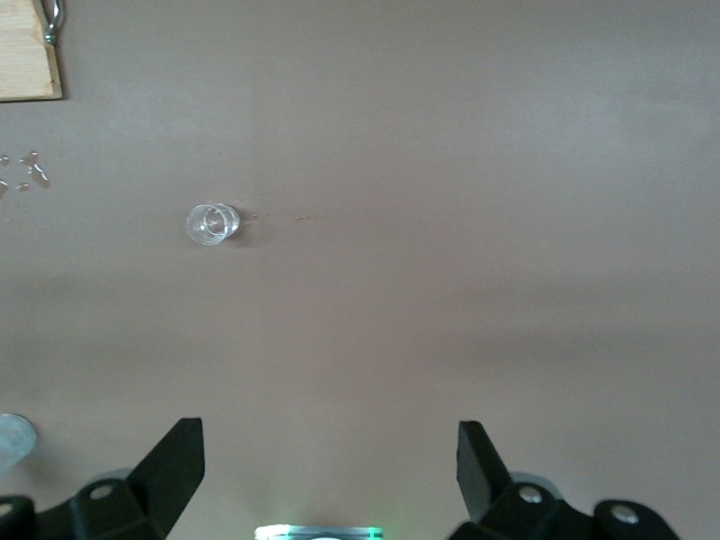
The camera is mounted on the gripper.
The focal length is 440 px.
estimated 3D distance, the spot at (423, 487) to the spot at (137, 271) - 53 centimeters
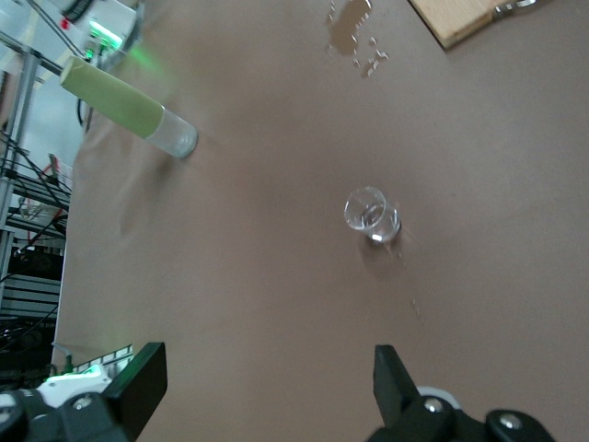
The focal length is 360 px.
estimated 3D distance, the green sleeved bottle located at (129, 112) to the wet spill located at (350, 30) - 39 centimeters
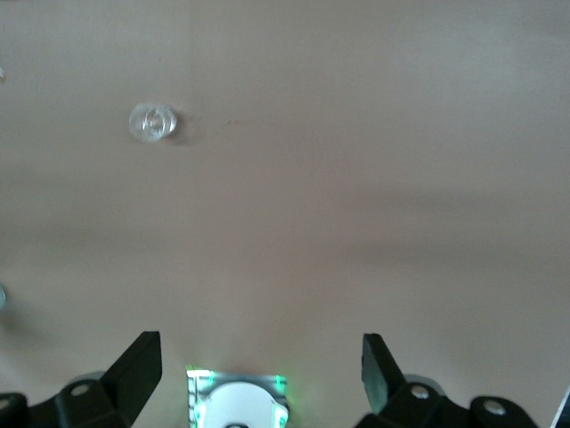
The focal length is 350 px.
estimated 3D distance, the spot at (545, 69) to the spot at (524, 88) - 4 centimeters
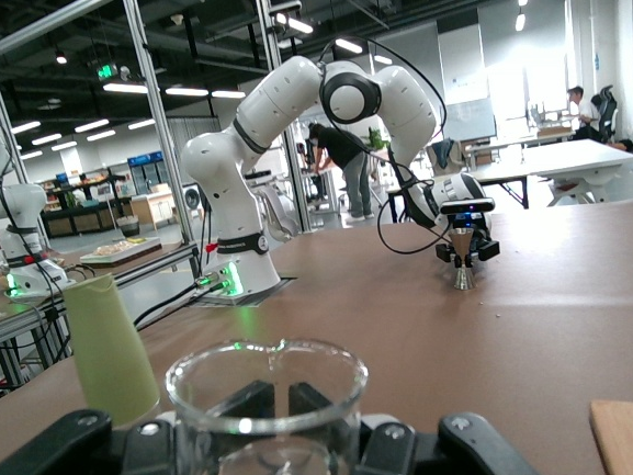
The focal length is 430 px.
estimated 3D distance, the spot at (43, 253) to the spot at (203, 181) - 97 centimeters
